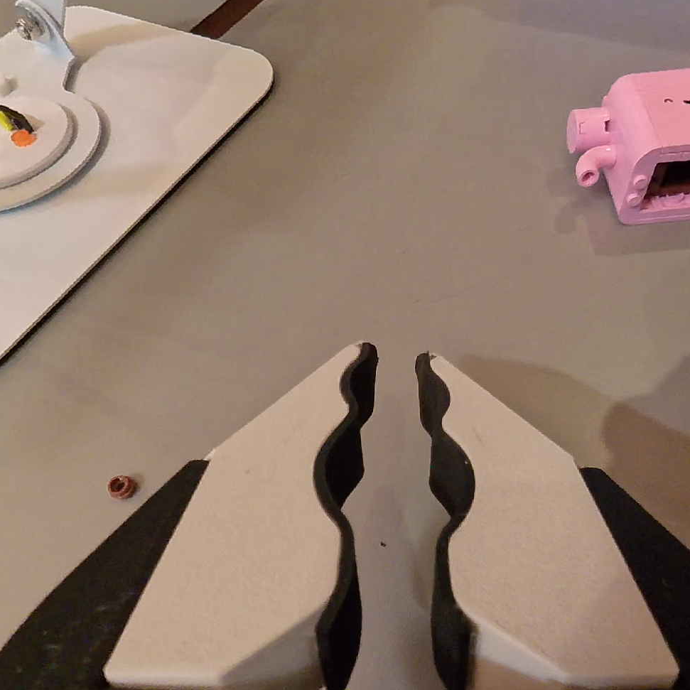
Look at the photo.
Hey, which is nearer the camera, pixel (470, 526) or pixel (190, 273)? pixel (470, 526)
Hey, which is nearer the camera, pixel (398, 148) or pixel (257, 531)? pixel (257, 531)
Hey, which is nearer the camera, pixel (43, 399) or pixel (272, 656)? pixel (272, 656)
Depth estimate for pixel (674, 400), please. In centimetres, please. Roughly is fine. 18 cm
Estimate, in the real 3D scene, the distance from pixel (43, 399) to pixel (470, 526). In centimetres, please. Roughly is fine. 19 cm
